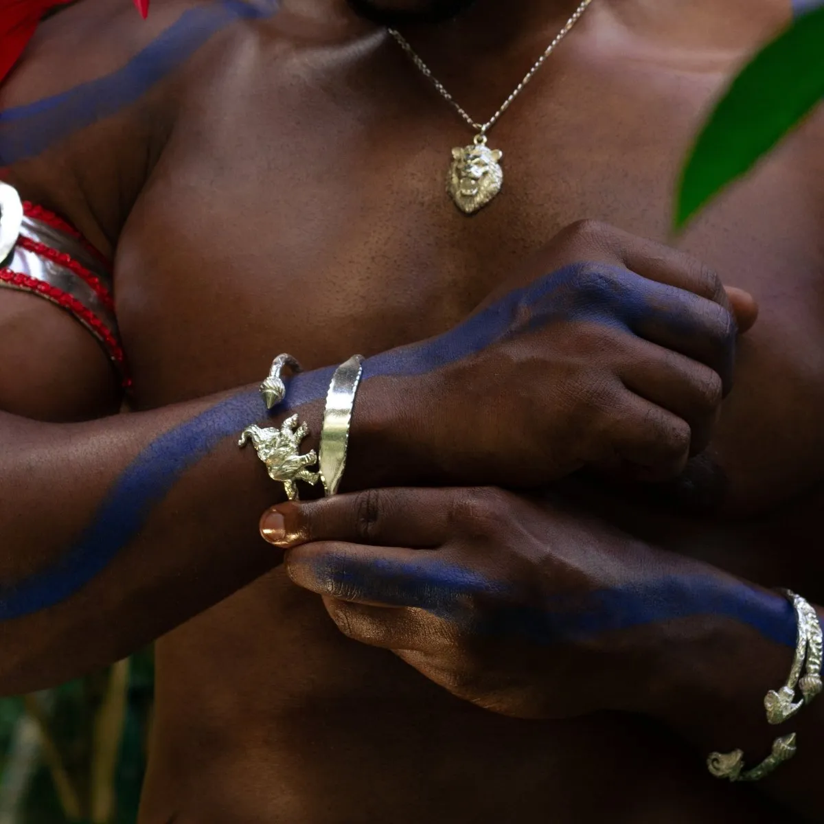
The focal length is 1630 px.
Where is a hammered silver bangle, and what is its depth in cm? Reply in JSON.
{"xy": [338, 423], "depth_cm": 61.7}
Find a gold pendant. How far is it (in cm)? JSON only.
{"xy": [474, 174], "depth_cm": 70.9}
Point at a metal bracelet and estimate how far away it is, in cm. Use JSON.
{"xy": [281, 436], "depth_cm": 61.8}
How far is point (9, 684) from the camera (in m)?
0.644
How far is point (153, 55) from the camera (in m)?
0.749
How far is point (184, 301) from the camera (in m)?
0.708
